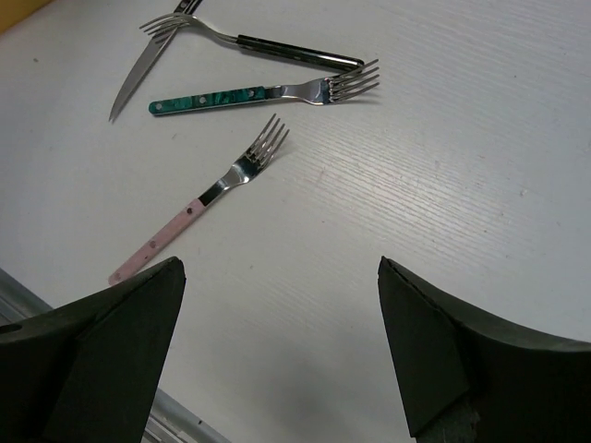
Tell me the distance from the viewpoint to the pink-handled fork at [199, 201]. The camera is 31.8 centimeters from the pink-handled fork at [199, 201].
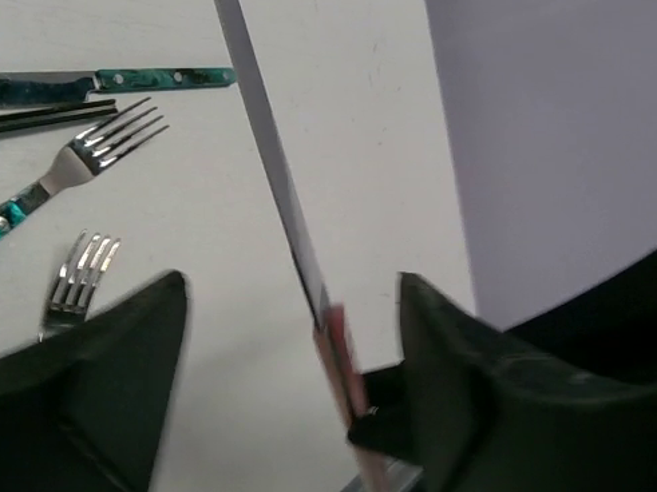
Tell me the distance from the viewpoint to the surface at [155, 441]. The camera is 12.2 centimeters from the surface at [155, 441].
